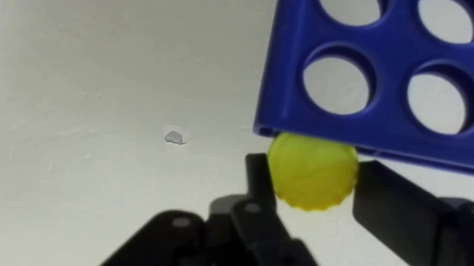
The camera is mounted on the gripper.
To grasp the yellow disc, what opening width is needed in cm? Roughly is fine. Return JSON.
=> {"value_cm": 3}
